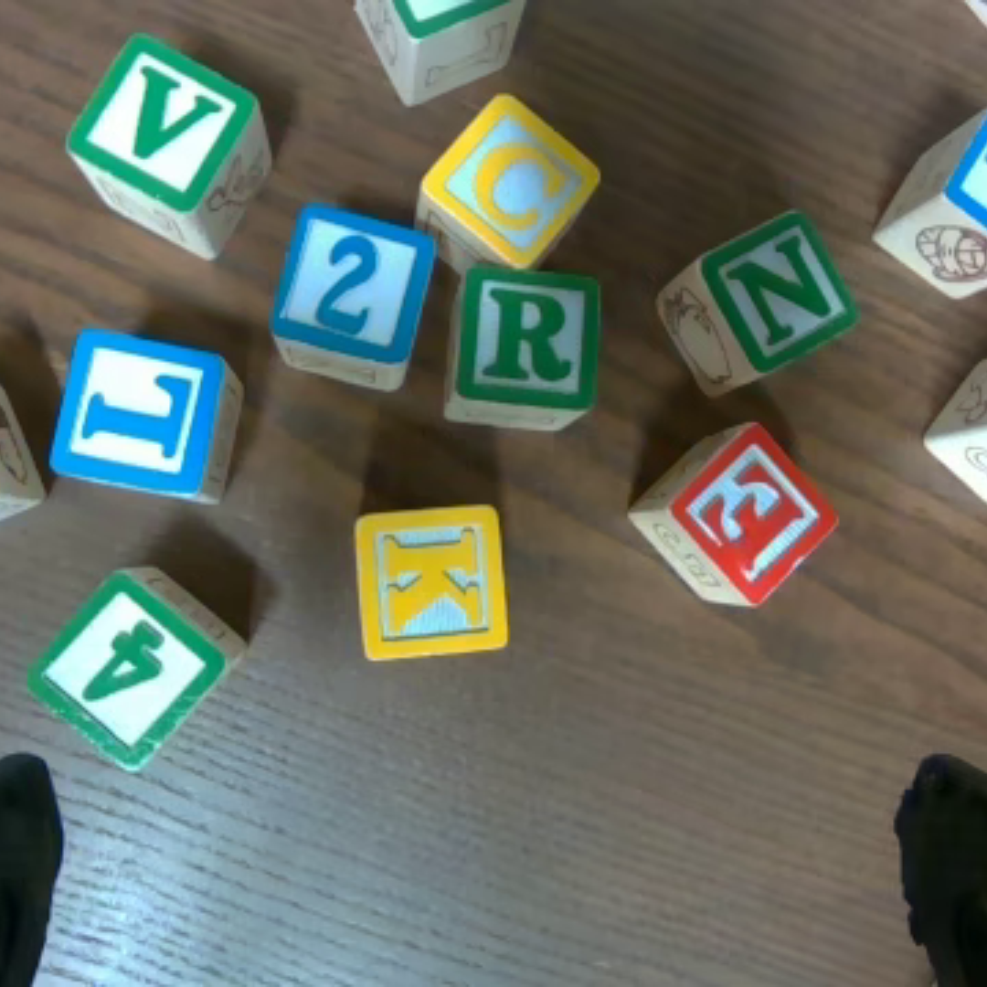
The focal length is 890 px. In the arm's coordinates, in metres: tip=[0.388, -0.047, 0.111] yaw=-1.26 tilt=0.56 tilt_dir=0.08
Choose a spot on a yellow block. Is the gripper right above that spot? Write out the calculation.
Yellow block: pixel (431, 593)
Going straight down, the gripper lands at: (397, 680)
Gap right in the image ≈ 0.005 m
Gap up in the image ≈ 0.022 m
Image right, in the arm's axes = (cos(yaw), sin(yaw)) = (cos(-1.26), sin(-1.26)) = (0.306, -0.952)
Image up, in the arm's axes = (-sin(yaw), cos(yaw)) = (0.952, 0.306)
Move = gap right × image right + gap up × image up = 0.005 × (0.306, -0.952) + 0.022 × (0.952, 0.306) = (0.022, 0.002) m
Goal = tip + move = (0.388, -0.047) + (0.022, 0.002) = (0.410, -0.045) m
Length of the move = √(0.022² + 0.002²) = 0.022 m
Lined up (within 0.02 m)? 0.022 ≥ 0.02, so no
